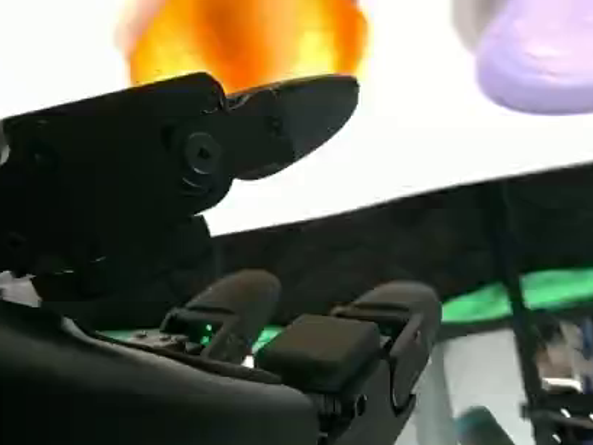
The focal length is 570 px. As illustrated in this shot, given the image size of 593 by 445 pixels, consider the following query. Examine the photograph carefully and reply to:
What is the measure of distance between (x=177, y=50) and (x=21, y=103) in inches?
4.34

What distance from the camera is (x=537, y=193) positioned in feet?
2.631

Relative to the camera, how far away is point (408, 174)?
1.617 ft

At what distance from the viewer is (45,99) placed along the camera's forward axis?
288 millimetres

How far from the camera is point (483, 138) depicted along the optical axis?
16.78 inches

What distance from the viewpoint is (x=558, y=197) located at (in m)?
0.805

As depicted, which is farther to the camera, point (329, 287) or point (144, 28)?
point (329, 287)

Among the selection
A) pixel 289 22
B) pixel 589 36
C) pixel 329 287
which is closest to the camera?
pixel 289 22

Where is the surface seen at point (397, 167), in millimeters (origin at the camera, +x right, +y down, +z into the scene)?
(84, -45, 470)

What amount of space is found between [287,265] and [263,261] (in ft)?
0.120

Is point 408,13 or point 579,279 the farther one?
point 579,279

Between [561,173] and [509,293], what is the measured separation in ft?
0.635

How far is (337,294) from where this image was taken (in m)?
0.830

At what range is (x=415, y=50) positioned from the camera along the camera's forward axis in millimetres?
282

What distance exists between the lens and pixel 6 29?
0.760ft

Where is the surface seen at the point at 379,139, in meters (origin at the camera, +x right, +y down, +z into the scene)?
(0.058, -0.057, 0.399)

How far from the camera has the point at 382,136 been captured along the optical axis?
0.393 m

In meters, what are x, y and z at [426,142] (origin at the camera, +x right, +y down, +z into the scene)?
(0.096, -0.059, 0.420)

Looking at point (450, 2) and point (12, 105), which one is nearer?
point (450, 2)

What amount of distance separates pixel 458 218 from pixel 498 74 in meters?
0.585

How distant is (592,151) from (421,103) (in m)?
0.245

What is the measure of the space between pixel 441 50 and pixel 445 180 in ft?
0.835

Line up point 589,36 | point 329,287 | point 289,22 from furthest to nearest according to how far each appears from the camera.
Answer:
point 329,287, point 589,36, point 289,22
